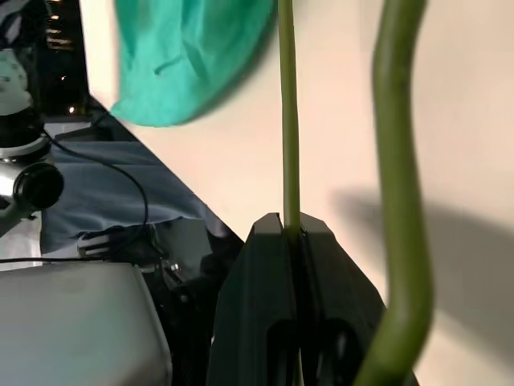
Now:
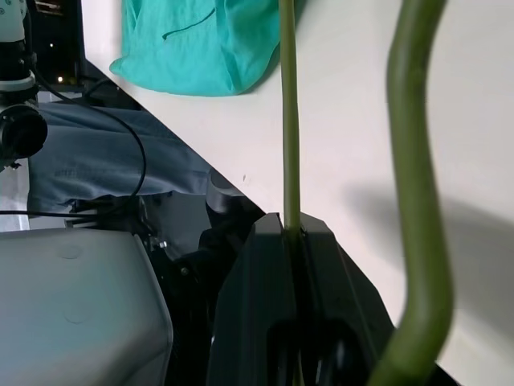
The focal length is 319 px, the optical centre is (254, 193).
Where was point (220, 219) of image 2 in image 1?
[221, 243]
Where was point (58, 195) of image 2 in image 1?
[69, 229]
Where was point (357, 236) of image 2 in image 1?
hidden
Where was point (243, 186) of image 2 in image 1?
[224, 217]
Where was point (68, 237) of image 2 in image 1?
[71, 274]
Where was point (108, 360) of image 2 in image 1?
out of view
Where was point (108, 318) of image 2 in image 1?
[108, 350]
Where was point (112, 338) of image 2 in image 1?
[112, 369]
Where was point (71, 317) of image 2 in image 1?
[73, 351]
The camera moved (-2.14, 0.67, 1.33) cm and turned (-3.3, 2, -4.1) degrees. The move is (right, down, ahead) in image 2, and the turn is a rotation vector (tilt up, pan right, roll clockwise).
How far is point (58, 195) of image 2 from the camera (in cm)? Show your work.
In image 1: (69, 229)
Lens distortion: small
Without the rotation = (69, 229) rotated by (3.3, -2, 4.1) degrees = (53, 197)
Parallax in x = 53 - 58 = -5 px, too small to triangulate
Depth ≈ 84.7 cm
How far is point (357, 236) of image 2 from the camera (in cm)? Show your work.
In image 1: hidden, so can't triangulate
Depth ≈ 13.7 cm
